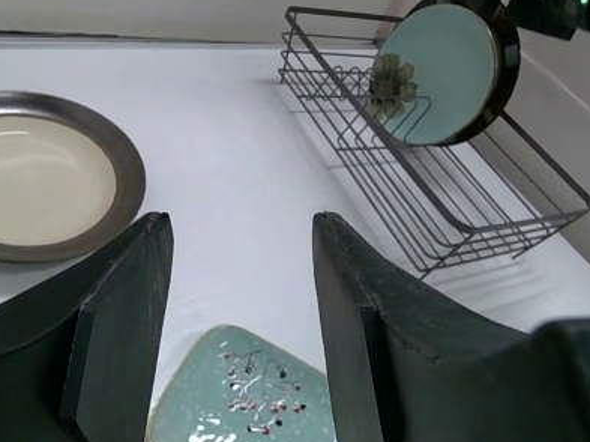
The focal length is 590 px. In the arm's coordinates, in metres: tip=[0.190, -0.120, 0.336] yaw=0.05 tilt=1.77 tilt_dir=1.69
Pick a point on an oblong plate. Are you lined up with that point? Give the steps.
Oblong plate: pixel (251, 420)
Spot straight below the gripper: below the image
Offset right in the image ~ 0.109 m
Offset up in the image ~ 0.121 m
Image right, in the arm's axes = (cos(yaw), sin(yaw)) = (cos(0.05), sin(0.05)) = (0.999, 0.050)
Image up, in the arm's axes = (-sin(yaw), cos(yaw)) = (-0.050, 0.999)
Move = offset right * image right + offset up * image up = 0.109 * (0.999, 0.050) + 0.121 * (-0.050, 0.999) = (0.103, 0.126) m
Goal = tip + move = (0.190, -0.120) + (0.103, 0.126) = (0.293, 0.006) m
Distance to move = sqrt(0.103**2 + 0.126**2) = 0.163 m
Lined up (within 0.02 m)? 0.163 >= 0.02, so no
